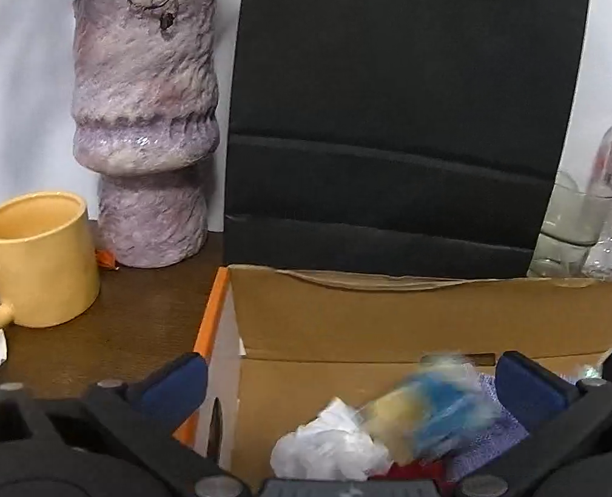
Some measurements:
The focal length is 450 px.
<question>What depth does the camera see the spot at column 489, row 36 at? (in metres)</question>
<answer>Roughly 0.274 metres.</answer>
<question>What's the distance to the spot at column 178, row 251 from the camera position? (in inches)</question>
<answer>15.7 inches or so.</answer>
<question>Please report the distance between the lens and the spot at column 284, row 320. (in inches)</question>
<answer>I'd estimate 11.2 inches.</answer>
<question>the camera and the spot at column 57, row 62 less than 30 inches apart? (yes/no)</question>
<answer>Yes</answer>
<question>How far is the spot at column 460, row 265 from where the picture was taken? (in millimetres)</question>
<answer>It's 351 millimetres away.</answer>
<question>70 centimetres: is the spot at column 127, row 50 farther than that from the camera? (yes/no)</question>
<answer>No</answer>
